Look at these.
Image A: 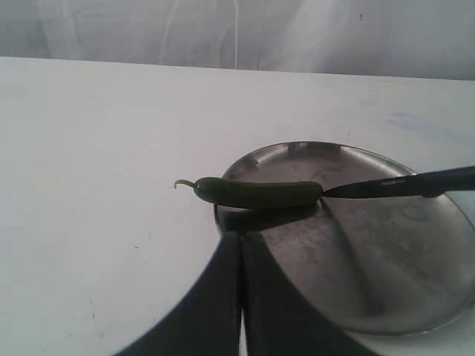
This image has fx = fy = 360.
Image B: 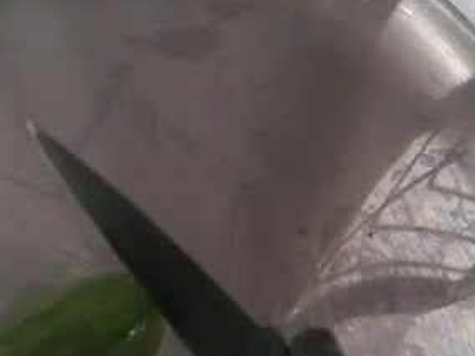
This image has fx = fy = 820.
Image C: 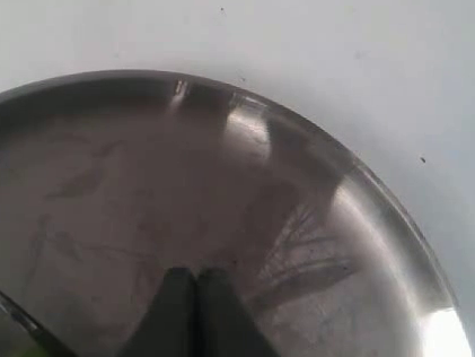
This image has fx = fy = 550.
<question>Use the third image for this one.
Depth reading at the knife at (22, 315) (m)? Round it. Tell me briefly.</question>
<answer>0.18 m.</answer>
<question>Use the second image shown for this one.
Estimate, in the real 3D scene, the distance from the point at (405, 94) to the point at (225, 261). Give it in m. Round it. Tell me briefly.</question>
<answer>Somewhere around 0.08 m.</answer>
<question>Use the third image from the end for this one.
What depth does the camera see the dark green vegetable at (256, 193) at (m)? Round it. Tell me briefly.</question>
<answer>Maybe 0.36 m.</answer>
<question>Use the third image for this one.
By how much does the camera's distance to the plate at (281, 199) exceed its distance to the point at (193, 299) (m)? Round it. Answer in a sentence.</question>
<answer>It's 0.13 m farther away.</answer>
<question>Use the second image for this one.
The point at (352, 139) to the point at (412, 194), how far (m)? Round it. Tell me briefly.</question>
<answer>About 0.02 m apart.</answer>
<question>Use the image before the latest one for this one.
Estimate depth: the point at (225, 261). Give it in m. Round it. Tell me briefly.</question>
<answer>About 0.19 m.</answer>
